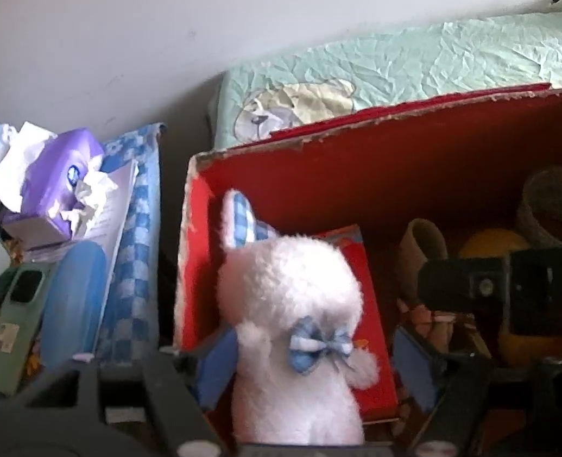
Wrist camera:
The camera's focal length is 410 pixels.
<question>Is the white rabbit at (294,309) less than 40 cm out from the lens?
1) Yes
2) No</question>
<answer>1</answer>
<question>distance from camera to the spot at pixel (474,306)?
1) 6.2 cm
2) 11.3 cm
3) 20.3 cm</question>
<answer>2</answer>
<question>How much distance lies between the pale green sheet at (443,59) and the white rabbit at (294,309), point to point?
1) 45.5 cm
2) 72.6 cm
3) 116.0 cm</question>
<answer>1</answer>
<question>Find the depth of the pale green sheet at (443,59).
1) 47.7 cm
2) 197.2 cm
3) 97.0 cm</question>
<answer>1</answer>
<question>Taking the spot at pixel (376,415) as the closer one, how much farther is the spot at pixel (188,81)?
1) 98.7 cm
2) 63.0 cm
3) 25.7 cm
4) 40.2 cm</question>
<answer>4</answer>
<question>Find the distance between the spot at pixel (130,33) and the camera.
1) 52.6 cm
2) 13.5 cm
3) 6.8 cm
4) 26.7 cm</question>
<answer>1</answer>
